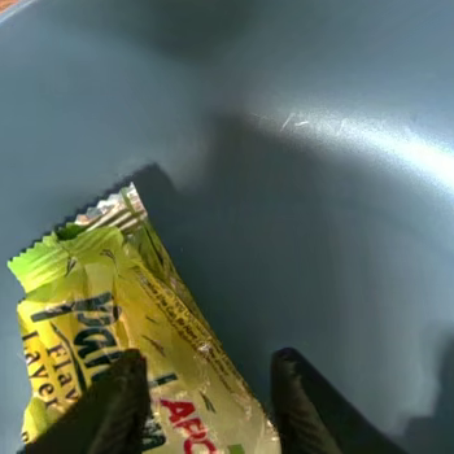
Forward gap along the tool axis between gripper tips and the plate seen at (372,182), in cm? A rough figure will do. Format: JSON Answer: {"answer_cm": 3}
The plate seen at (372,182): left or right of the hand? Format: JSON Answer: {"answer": "right"}
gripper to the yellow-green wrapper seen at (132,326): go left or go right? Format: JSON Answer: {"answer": "left"}
